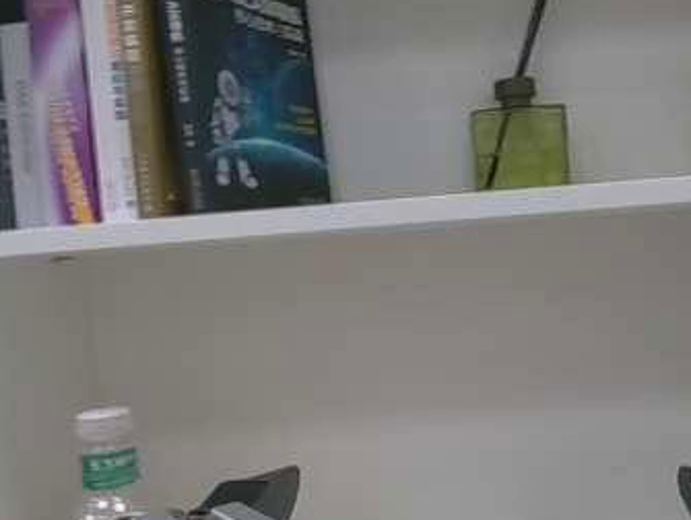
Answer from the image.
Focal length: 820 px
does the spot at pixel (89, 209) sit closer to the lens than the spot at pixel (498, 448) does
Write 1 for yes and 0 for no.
1

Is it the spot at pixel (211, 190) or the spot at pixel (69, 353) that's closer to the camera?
the spot at pixel (211, 190)

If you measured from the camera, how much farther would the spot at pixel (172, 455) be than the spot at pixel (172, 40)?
~0.204 m

